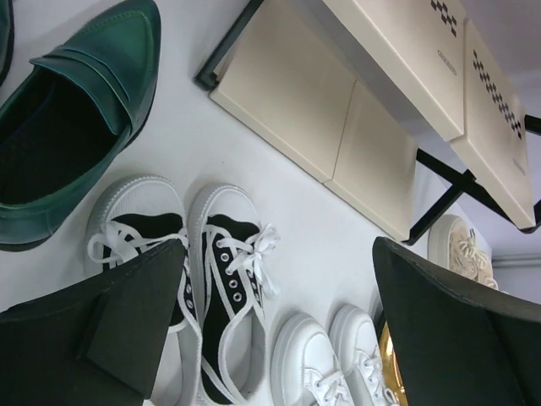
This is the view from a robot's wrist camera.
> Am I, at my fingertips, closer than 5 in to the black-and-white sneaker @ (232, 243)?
nope
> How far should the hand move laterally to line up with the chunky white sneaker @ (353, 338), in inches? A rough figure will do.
4 in to the right, more or less.
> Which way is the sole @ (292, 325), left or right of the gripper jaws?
Right!
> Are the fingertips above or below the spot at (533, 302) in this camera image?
In the camera image, the fingertips are above the spot at (533, 302).
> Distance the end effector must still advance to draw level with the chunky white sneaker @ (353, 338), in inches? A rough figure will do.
3 in.
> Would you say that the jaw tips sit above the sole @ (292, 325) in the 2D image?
Yep.
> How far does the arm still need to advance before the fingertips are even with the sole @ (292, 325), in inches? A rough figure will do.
Around 3 in to go.
